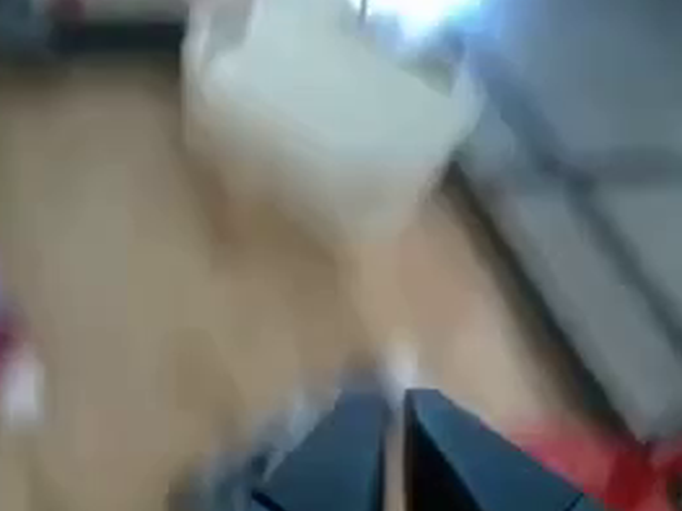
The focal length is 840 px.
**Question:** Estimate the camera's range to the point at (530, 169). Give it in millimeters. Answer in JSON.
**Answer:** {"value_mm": 2186}

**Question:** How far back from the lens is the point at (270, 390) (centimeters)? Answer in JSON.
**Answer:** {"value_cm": 50.6}

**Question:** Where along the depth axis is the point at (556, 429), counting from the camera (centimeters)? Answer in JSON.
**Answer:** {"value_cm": 54.5}

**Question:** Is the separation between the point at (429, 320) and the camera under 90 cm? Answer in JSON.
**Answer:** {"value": true}

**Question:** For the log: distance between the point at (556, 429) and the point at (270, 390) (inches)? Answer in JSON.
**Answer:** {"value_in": 7.4}

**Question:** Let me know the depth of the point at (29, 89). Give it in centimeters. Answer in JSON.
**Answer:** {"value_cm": 62.9}

